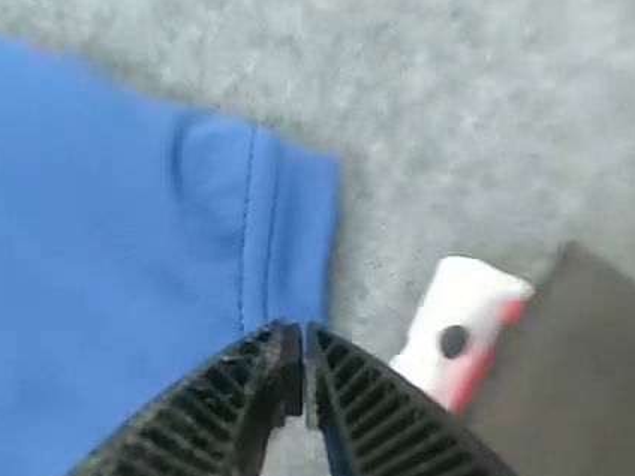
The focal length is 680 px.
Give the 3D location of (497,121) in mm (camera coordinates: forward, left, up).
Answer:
(192, -51, 33)

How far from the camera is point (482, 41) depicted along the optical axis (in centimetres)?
18.9

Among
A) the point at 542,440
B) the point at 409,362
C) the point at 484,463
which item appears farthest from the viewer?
the point at 409,362

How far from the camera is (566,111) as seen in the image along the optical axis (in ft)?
0.635

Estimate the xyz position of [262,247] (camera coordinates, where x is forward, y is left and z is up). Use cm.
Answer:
(18.4, 1.5, -0.3)

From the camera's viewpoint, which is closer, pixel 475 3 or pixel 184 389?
pixel 184 389

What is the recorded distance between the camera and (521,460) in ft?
0.519

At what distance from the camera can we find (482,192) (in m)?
0.193

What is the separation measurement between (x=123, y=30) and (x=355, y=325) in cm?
10.0

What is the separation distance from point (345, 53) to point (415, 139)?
0.030 m

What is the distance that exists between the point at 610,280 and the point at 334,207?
0.074m

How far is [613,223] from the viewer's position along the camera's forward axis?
0.652ft

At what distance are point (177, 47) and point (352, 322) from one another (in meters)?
0.088

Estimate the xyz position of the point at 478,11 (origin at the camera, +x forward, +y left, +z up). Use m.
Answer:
(0.188, -0.044, 0.062)

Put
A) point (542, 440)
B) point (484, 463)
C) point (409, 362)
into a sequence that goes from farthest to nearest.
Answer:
point (409, 362), point (542, 440), point (484, 463)

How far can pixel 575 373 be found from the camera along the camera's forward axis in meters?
0.162

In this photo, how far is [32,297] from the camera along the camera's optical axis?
182mm

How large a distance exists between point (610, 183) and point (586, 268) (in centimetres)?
4.3

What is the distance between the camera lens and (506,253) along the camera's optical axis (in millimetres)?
196

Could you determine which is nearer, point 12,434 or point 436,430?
point 436,430

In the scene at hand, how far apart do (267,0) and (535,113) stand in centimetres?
8.1

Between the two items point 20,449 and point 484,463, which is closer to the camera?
point 484,463

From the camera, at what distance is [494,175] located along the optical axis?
19.3cm
